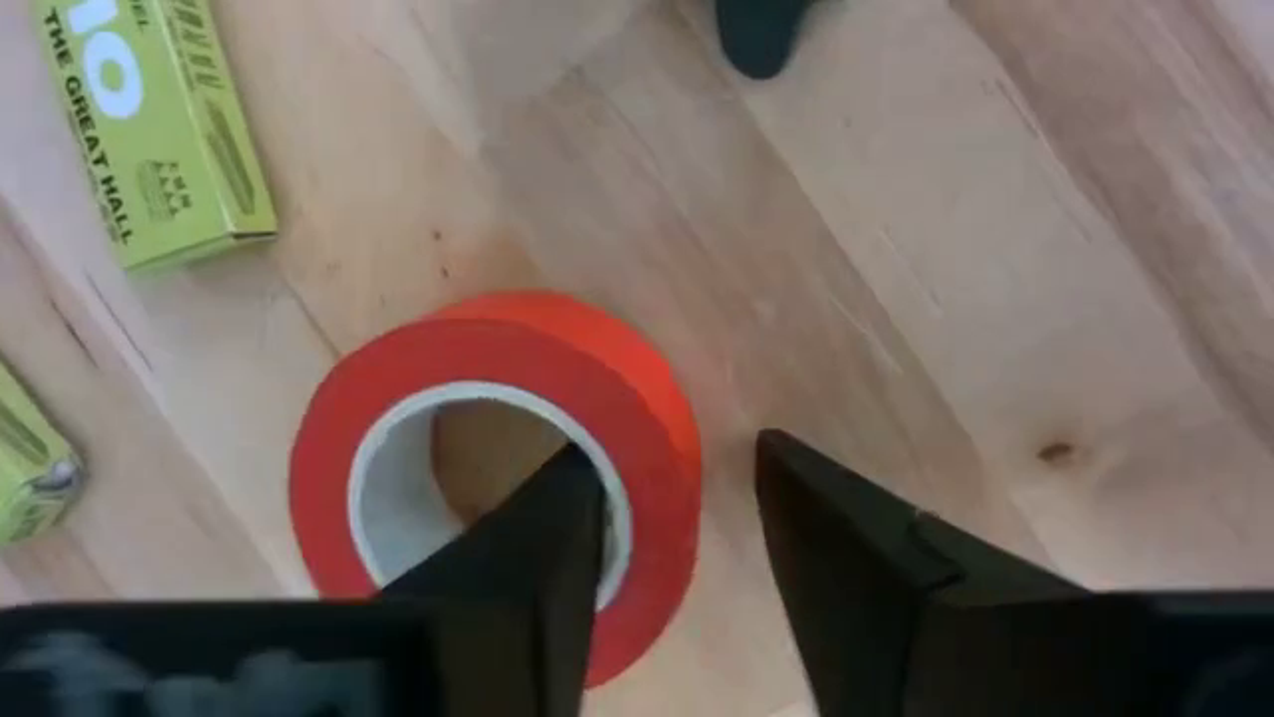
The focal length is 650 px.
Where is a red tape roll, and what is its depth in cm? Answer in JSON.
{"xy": [494, 475], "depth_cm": 12.1}
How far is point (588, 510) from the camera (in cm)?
8.1
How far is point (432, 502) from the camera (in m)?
0.119
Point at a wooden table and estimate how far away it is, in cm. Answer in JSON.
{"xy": [956, 238], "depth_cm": 9.6}
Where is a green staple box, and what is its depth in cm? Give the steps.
Pixel: (156, 124)
Edges: (78, 142), (234, 89)
Apparent size = √((234 − 78)² + (142 − 89)²) = 165 px
Physical size ≈ 2.8 cm
Depth = focal length × physical size / apparent size = 650 × 2.8 / 165 = 11.0 cm
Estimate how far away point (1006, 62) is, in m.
0.090
